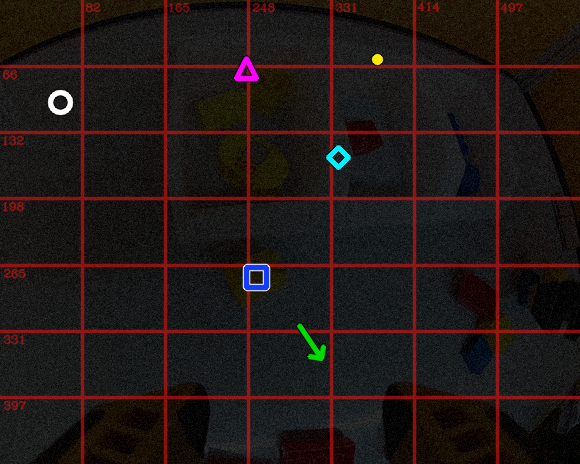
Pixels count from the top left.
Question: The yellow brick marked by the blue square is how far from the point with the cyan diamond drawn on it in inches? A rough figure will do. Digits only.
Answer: 4

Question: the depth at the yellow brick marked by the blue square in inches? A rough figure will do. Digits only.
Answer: 9

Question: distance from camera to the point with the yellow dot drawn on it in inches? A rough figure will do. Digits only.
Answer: 10

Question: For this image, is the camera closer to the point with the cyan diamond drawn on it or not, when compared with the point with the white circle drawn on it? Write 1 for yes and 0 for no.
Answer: 1

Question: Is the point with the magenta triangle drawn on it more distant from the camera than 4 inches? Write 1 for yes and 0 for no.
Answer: 1

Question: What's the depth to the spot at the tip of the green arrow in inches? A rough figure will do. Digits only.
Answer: 10

